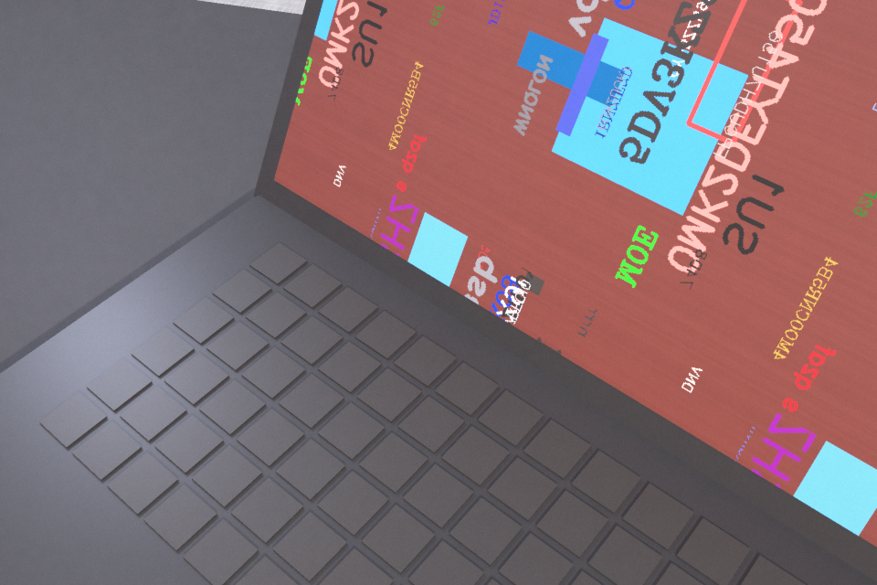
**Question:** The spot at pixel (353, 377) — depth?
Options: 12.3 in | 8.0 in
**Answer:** 12.3 in

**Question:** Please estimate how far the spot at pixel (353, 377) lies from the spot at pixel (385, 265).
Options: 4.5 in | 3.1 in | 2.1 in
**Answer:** 2.1 in

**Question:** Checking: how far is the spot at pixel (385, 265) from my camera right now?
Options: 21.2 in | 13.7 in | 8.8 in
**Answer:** 13.7 in

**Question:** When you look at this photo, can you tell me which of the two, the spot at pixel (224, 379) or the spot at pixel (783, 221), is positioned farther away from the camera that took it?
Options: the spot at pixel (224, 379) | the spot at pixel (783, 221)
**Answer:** the spot at pixel (224, 379)

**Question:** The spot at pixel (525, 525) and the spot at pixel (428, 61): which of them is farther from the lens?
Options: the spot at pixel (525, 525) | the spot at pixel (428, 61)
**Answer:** the spot at pixel (428, 61)

